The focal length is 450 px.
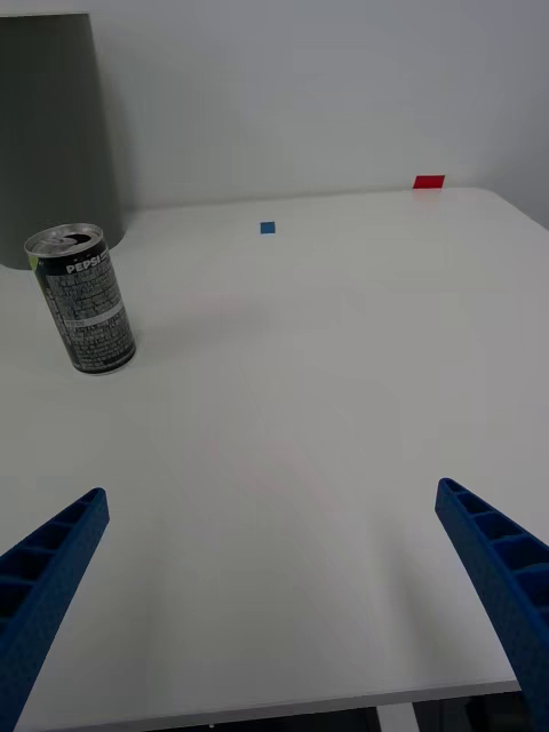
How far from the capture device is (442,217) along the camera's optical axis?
0.579m

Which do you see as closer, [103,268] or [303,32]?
[103,268]

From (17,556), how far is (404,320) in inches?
13.73

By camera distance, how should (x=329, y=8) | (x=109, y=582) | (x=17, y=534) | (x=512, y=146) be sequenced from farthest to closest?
(x=512, y=146) → (x=329, y=8) → (x=17, y=534) → (x=109, y=582)

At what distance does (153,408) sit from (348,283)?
9.36 inches

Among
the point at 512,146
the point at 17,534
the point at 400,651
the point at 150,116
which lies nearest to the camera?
the point at 400,651

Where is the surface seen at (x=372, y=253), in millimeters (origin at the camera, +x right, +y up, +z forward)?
(114, 130, 503)

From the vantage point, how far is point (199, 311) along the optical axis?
0.423 m

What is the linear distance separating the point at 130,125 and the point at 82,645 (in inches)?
23.39

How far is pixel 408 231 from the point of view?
54.7cm

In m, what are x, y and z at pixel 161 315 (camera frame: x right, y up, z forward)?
(-0.101, 0.051, 0.421)

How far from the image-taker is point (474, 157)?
644 millimetres

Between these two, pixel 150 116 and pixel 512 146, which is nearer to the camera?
pixel 150 116

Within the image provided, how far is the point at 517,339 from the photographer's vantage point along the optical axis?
36.6cm

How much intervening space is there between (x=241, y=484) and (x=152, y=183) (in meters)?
0.515

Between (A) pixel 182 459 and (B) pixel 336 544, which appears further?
(A) pixel 182 459

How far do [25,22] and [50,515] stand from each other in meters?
0.403

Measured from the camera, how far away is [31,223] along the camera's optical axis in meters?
0.477

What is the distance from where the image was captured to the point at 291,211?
2.027 ft

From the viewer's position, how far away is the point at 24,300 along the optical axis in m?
0.458

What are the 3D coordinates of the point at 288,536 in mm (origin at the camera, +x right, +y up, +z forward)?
(10, -89, 238)

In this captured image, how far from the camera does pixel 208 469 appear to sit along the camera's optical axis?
0.277 meters

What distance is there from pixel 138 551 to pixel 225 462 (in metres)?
0.072
